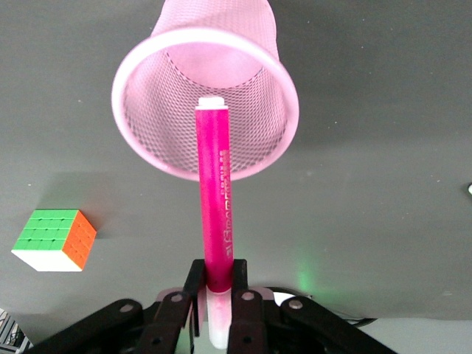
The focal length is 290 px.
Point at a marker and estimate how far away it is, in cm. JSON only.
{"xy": [217, 214], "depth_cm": 13.6}
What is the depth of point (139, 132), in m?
0.153
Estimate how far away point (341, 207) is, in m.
0.359
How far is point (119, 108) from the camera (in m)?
0.133
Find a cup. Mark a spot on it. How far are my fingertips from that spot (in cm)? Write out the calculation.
Where the fingertips would meet: at (220, 288), depth: about 16.4 cm
Cup: at (170, 103), depth: about 19.1 cm
Ahead = object depth - fingertip depth = 19.1 - 16.4 = 2.7 cm
Right of the fingertips: about -3.5 cm
Down from the fingertips: about -11.3 cm
Distance = sqrt(ahead^2 + right^2 + down^2) = sqrt(2.7^2 + (-3.5)^2 + (-11.3)^2) = 12.1 cm
